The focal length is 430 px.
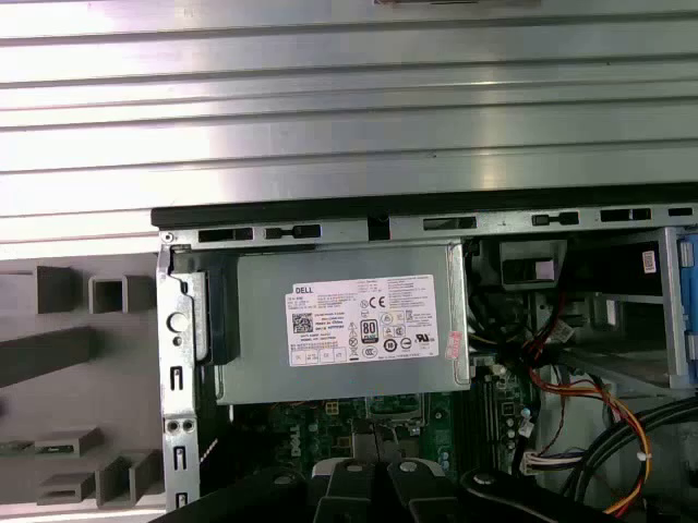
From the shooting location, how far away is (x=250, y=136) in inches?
10.95

